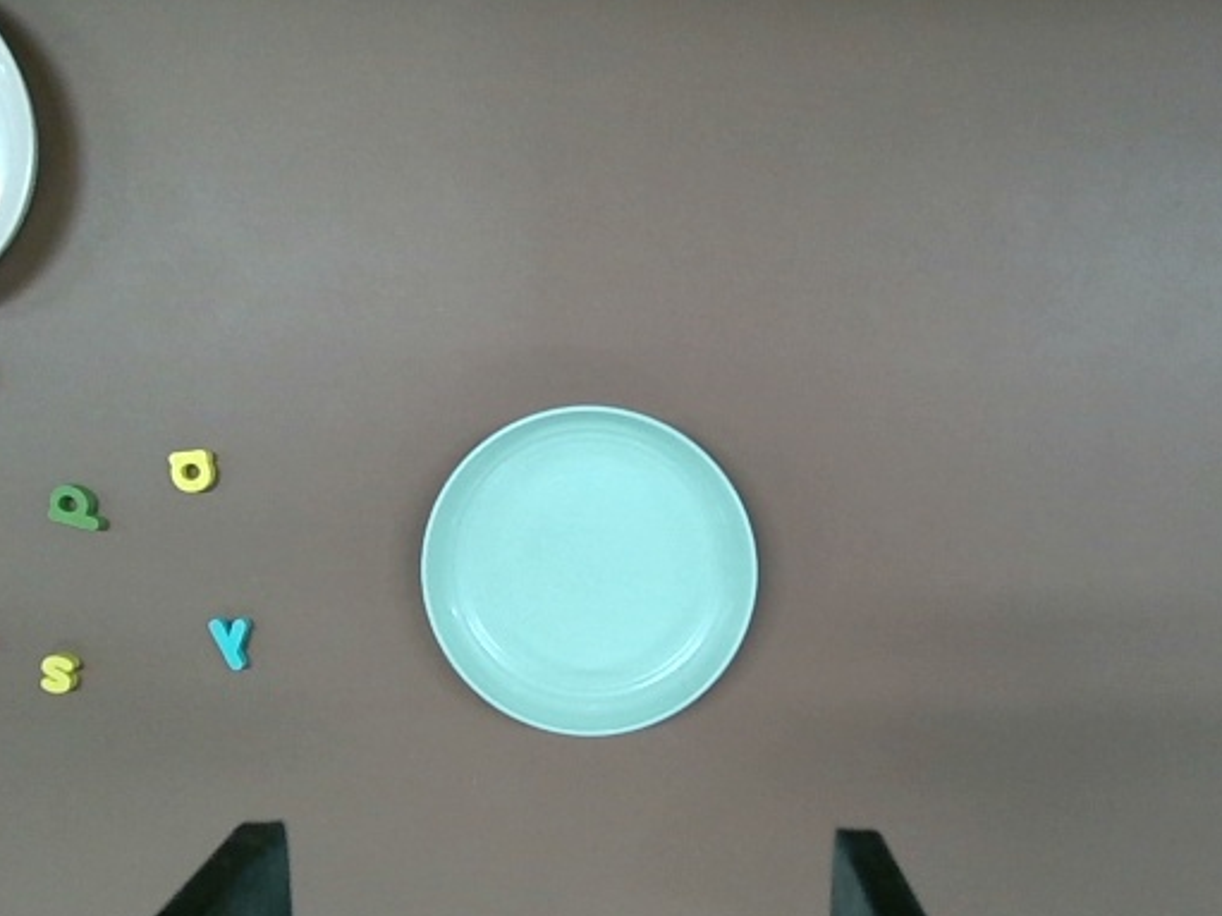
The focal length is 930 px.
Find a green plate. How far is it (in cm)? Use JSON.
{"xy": [589, 570], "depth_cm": 57.0}
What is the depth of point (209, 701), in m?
0.591
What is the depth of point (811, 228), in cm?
54.6
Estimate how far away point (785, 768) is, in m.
0.589
